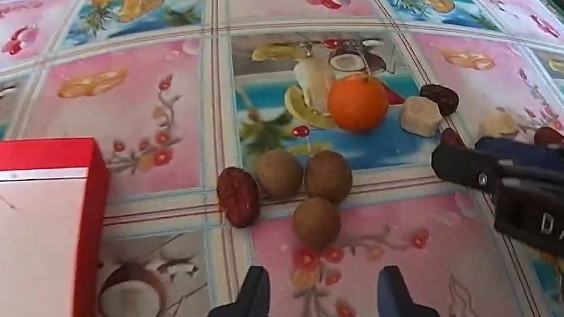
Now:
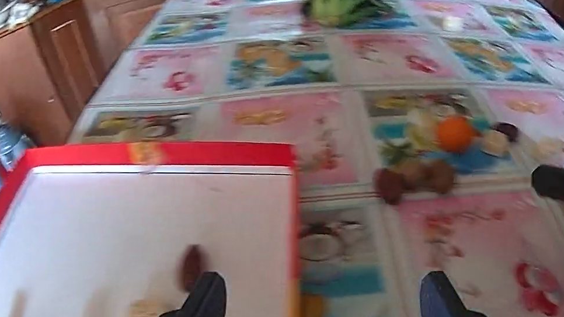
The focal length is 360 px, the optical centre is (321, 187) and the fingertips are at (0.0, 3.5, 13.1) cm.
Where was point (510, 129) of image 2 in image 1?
[444, 95]
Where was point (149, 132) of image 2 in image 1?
out of view
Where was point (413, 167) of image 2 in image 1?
[279, 160]
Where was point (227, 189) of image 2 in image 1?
[24, 204]
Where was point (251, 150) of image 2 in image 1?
[45, 147]
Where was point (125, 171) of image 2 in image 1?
out of view
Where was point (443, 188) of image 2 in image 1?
[334, 194]
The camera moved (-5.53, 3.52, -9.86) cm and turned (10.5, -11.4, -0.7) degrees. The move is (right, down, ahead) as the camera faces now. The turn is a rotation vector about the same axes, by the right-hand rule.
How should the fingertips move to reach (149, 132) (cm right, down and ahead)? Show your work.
Same point in image 1: out of view, so can't triangulate
Depth by eye ≈ 32.0 cm
Right of the camera ≈ -16.8 cm
Down from the camera ≈ -5.4 cm
Offset = (right, down, depth) - fingertips = (-16.8, -5.4, 32.0) - (0.0, 3.5, 13.1) = (-16.8, -8.9, 18.9) cm
Between the fingers? no
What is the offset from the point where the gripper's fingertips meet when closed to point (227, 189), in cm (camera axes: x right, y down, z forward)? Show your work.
Same point in image 1: (24, 204)
Lens distortion: too large to triangulate
Depth by eye ≈ 26.5 cm
Right of the camera = (x - centre x) × depth / focal length = (227 - 321) × 26.5 / 360 = -6.9 cm
Down from the camera = (y - centre y) × depth / focal length = (189 - 187) × 26.5 / 360 = 0.1 cm
Offset = (right, down, depth) - fingertips = (-6.9, 0.1, 26.5) - (0.0, 3.5, 13.1) = (-6.9, -3.4, 13.4) cm
Between the fingers? no
